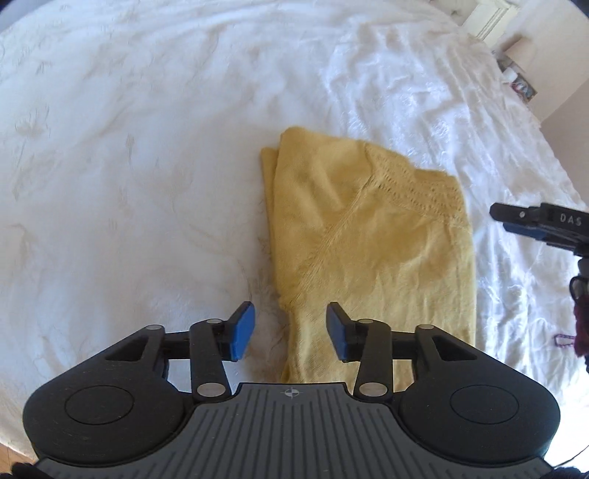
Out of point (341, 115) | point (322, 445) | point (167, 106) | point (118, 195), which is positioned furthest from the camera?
point (341, 115)

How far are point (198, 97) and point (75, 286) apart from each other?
203mm

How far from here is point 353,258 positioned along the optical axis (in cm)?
18.4

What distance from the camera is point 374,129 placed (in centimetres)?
28.8

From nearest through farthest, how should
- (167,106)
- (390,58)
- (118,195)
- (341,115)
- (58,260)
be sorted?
1. (58,260)
2. (118,195)
3. (167,106)
4. (341,115)
5. (390,58)

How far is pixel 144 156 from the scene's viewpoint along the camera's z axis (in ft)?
0.627

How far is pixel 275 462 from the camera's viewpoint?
0.038m

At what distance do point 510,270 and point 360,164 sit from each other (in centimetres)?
25.8

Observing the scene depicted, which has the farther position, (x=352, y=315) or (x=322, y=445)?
(x=352, y=315)

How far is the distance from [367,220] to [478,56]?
1272mm

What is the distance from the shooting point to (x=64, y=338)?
121 mm

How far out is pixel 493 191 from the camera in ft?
1.111

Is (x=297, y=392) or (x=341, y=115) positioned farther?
(x=341, y=115)

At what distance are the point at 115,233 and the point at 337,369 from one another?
17.5cm

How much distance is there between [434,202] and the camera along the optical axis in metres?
0.231

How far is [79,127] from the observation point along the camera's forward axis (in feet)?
0.582

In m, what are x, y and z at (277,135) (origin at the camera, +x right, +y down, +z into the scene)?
(-0.013, -0.102, 0.240)

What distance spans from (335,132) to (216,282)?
192 mm

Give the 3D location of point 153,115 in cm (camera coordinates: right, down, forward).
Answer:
(-12.6, -11.9, 20.7)

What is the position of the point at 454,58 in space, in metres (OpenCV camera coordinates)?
(0.543, -0.623, 0.631)

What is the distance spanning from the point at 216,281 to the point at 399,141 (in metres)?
0.267

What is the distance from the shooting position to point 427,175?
0.828 feet

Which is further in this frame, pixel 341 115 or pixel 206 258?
pixel 341 115
